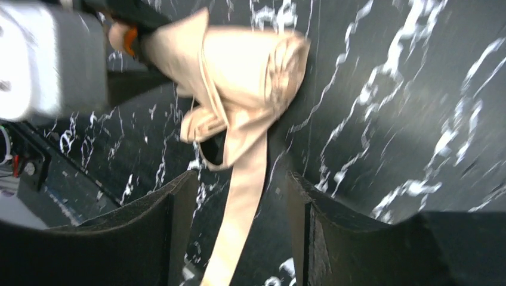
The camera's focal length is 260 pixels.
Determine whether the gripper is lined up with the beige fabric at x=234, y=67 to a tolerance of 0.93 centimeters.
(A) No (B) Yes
(A)

